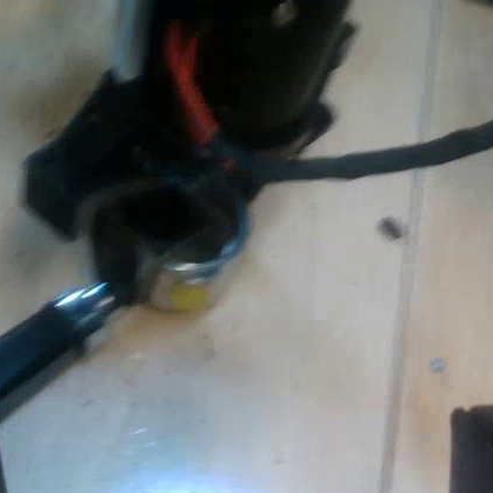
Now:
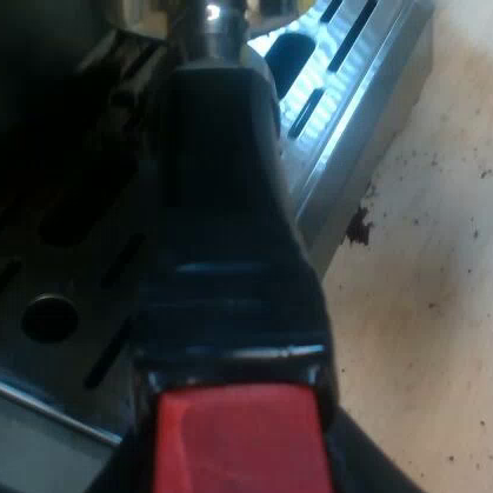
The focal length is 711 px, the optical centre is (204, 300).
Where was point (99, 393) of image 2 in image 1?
out of view
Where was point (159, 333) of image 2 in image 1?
moved
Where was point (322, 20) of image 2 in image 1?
out of view
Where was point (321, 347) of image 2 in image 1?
moved
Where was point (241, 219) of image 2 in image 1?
moved
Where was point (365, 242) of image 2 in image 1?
out of view
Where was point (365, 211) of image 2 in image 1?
out of view
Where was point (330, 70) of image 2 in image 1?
out of view
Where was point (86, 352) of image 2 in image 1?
out of view
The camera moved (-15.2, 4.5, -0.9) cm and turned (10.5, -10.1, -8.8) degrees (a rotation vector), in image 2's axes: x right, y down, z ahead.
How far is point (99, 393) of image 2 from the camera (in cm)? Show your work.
Match in image 1: out of view, so can't triangulate
Depth ≈ 22.6 cm
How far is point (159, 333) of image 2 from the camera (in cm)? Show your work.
Match in image 1: it moved, so can't triangulate
Depth ≈ 9.7 cm
